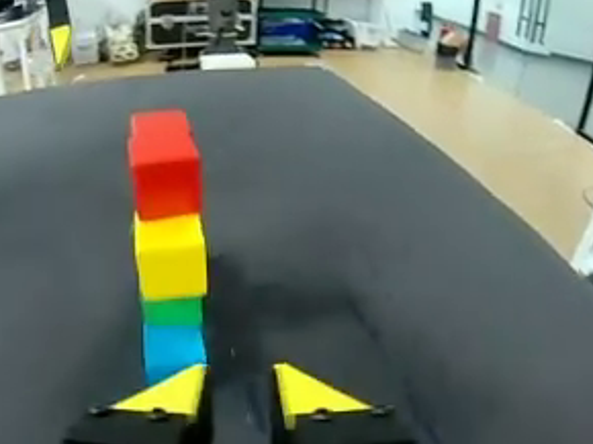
Input: Tell me how wide the red cube near x=164, y=160 is.
Output: 0.030 m
Input: How wide should I open the fingers to get around the yellow cube near x=168, y=246?
Output: 0.031 m
Input: What's nearer the camera in this picture, the yellow cube near x=168, y=246 or the green cube near x=168, y=309?
Output: the yellow cube
